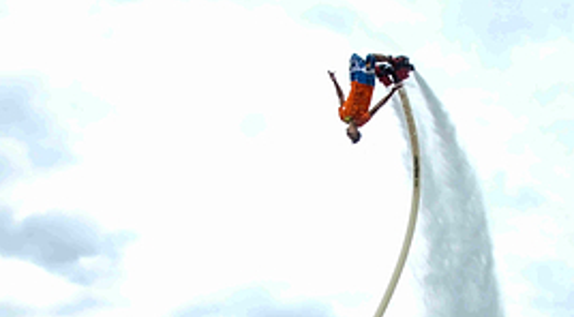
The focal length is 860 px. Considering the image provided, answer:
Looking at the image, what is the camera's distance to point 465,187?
26585 millimetres

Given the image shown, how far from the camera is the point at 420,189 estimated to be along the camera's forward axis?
24967 millimetres

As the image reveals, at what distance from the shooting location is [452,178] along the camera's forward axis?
26.4m

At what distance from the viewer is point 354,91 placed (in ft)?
71.8

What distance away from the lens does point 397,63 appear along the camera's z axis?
22.5 m

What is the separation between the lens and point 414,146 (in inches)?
939

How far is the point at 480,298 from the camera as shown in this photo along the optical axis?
26.0m

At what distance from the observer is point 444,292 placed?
25.9 m

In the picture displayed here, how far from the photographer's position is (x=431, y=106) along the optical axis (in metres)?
25.8
